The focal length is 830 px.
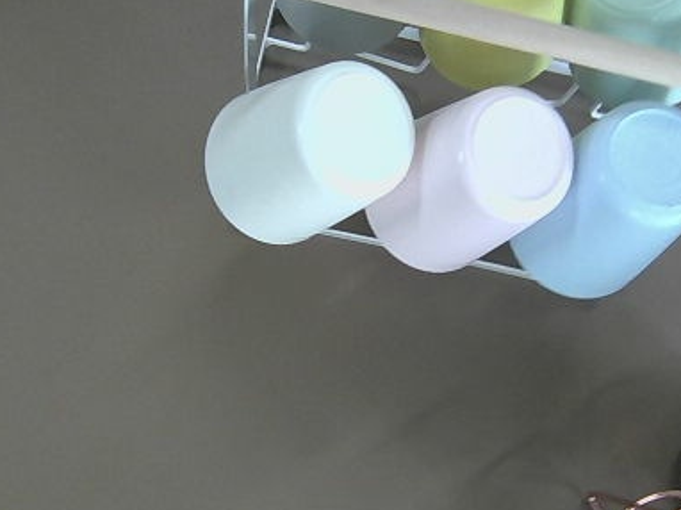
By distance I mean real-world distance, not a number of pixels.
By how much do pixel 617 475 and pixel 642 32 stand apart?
0.247 meters

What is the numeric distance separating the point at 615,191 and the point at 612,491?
0.200 meters

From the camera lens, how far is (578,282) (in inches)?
15.96

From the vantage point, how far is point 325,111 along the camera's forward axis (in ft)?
1.063

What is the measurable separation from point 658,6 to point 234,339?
0.268 meters

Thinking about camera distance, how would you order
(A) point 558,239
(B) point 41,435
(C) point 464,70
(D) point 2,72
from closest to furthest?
(A) point 558,239 < (C) point 464,70 < (B) point 41,435 < (D) point 2,72

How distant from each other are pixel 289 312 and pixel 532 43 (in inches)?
8.24

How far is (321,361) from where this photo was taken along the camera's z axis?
464mm

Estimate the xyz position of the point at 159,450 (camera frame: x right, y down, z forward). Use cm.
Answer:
(-9.9, 10.7, 44.8)

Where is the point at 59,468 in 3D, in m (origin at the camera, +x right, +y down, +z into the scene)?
(-0.151, 0.115, 0.442)

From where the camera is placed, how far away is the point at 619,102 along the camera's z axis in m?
0.395

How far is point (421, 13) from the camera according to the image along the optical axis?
0.325m

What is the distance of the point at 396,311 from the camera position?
47.3 centimetres

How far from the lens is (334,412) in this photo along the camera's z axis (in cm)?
45.9

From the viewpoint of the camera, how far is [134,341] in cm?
45.8

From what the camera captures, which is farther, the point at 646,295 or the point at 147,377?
the point at 646,295

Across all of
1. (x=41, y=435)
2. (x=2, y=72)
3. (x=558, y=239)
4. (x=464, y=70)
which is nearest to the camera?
(x=558, y=239)

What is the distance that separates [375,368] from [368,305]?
36 millimetres

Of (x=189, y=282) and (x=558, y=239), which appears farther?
(x=189, y=282)

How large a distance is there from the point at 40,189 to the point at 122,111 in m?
0.064

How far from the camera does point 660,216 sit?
13.82 inches

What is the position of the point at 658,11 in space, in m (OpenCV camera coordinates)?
(0.132, -0.100, 0.349)
